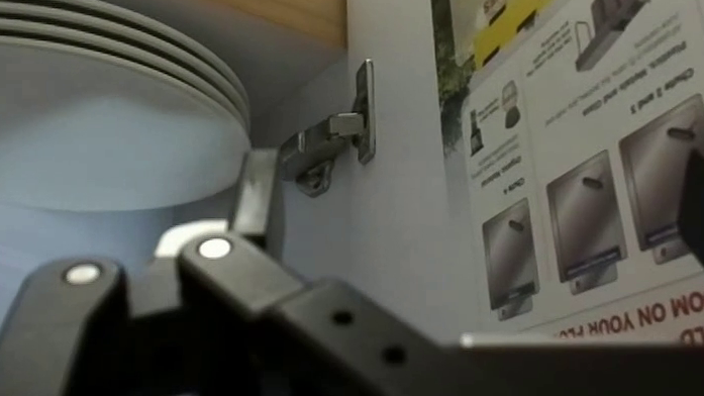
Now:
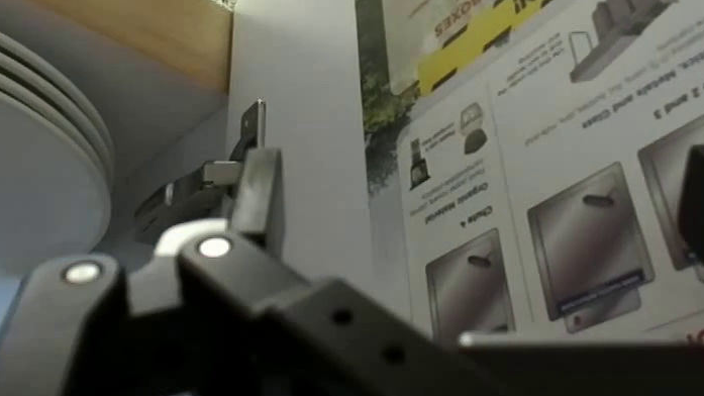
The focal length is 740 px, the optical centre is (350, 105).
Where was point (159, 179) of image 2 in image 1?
[292, 125]
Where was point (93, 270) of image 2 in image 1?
on the gripper
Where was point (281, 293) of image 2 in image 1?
on the gripper
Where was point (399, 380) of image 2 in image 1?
on the gripper
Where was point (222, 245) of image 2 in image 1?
on the gripper
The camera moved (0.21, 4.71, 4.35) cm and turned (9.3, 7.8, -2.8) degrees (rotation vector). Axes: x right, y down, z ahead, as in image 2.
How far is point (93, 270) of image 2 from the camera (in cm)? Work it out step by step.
In image 1: it moves with the camera, so can't triangulate
Estimated depth ≈ 10.6 cm
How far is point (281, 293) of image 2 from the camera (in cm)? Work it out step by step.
In image 1: it moves with the camera, so can't triangulate
Estimated depth ≈ 9.9 cm
